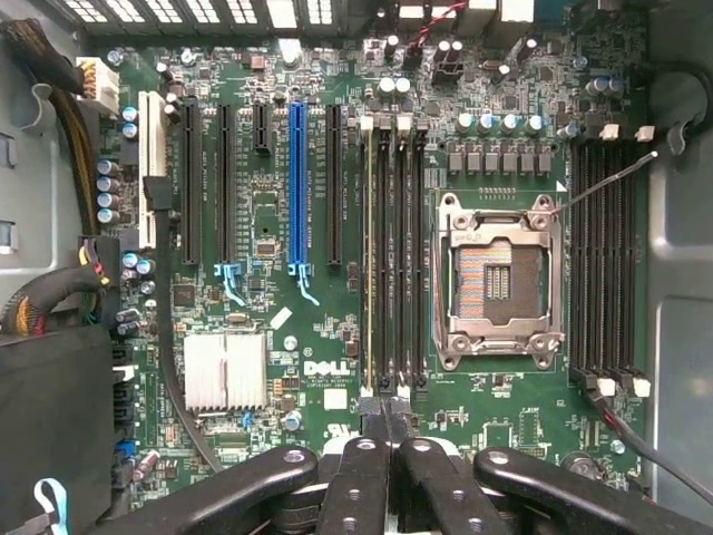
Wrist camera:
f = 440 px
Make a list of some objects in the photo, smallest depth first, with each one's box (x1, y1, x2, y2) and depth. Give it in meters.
- black cable: [589, 393, 713, 505]; 0.223 m
- black cable: [644, 60, 713, 137]; 0.228 m
- black cable: [145, 177, 224, 473]; 0.232 m
- white expansion slot: [138, 91, 166, 249]; 0.238 m
- blue expansion slot: [289, 103, 319, 305]; 0.243 m
- black RAM slot: [180, 99, 203, 265]; 0.244 m
- black expansion slot: [253, 104, 272, 155]; 0.246 m
- black expansion slot: [216, 105, 237, 263]; 0.247 m
- black RAM slot: [325, 105, 343, 266]; 0.248 m
- black RAM slot: [374, 130, 394, 393]; 0.250 m
- black RAM slot: [393, 143, 410, 382]; 0.254 m
- green computer motherboard: [117, 12, 646, 506]; 0.254 m
- silver CPU socket: [431, 193, 564, 370]; 0.255 m
- black RAM slot: [588, 146, 606, 370]; 0.256 m
- black RAM slot: [603, 150, 623, 372]; 0.256 m
- black RAM slot: [569, 146, 585, 372]; 0.256 m
- black expansion slot: [569, 140, 641, 390]; 0.258 m

